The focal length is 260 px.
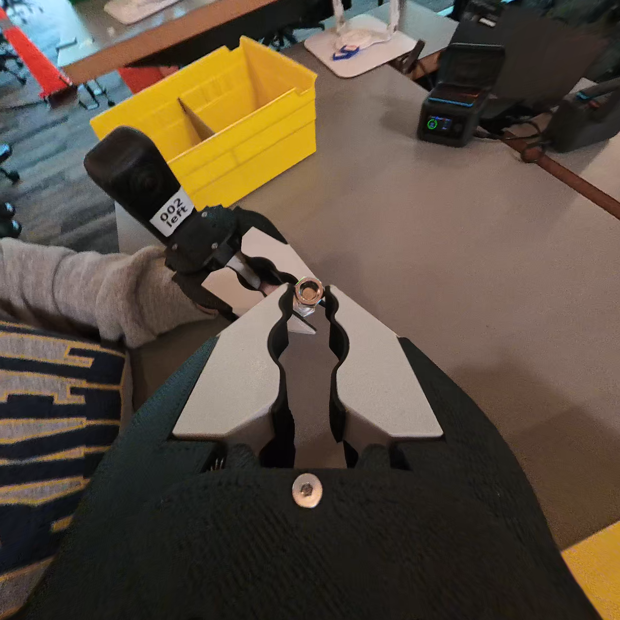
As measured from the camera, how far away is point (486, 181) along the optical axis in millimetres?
346

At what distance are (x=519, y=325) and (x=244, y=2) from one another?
775 millimetres

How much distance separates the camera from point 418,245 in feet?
1.059

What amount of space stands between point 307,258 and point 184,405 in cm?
29.1

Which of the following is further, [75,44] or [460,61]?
[75,44]

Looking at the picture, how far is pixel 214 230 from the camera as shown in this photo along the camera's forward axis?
229mm

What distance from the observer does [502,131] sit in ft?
1.256

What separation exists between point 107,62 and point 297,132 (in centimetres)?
47.2

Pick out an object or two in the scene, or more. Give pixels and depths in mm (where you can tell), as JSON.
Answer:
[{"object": "grey table", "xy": [436, 268], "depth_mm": 305}, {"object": "yellow bin", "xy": [214, 133]}]

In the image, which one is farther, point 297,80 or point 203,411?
point 297,80

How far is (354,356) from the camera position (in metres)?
0.087

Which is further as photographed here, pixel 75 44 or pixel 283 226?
pixel 75 44

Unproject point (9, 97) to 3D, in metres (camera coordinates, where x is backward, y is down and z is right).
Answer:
(-2.723, -2.226, -3.149)

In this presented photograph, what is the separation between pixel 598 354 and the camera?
23.8 centimetres

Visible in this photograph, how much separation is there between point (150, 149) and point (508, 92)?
1.758 feet

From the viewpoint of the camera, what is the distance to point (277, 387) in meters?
0.076

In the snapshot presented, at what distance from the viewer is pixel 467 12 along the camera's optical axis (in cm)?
45.5

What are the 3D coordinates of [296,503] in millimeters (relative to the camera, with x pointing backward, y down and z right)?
(-49, 36, -2)
